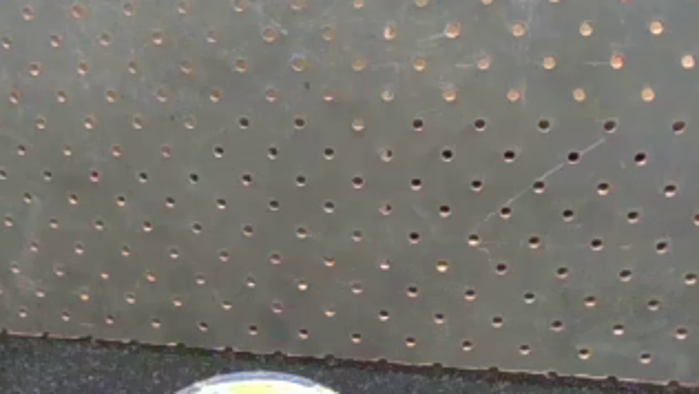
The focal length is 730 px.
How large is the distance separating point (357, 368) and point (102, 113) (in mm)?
171

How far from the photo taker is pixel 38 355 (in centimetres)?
35.9

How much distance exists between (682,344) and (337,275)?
15.2 centimetres

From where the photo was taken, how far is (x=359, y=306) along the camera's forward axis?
344mm

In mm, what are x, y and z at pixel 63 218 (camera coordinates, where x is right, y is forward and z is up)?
(-145, 352, -10)

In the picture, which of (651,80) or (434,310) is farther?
(434,310)

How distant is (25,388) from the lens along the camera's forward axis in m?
0.34

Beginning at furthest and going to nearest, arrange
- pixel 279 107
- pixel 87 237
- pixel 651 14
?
1. pixel 87 237
2. pixel 279 107
3. pixel 651 14

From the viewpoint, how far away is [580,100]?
30.4cm

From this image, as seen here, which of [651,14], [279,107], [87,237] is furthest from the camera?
[87,237]

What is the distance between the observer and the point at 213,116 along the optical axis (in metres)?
0.33

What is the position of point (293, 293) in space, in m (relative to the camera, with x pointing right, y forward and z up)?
(-0.028, 0.346, -0.047)

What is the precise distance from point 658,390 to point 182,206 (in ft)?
0.76

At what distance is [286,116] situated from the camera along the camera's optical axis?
32.1 cm

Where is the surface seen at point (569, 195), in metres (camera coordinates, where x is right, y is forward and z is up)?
(0.090, 0.316, 0.000)

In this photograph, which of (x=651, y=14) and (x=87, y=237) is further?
(x=87, y=237)

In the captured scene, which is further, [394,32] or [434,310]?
[434,310]

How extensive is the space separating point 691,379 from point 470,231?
0.12 m

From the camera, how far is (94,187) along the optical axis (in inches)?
13.54

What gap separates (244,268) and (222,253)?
13 mm

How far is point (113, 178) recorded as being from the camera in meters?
0.34

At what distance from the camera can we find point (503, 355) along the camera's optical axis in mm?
341

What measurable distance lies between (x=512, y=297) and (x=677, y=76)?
0.11 meters
